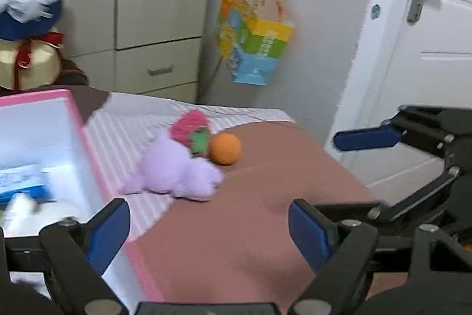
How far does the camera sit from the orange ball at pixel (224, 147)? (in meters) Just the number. 0.476
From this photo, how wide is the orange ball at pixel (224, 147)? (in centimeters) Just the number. 4.5
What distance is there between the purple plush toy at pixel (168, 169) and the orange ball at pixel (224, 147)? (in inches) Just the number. 3.7
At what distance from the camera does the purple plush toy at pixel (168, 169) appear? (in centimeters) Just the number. 41.6
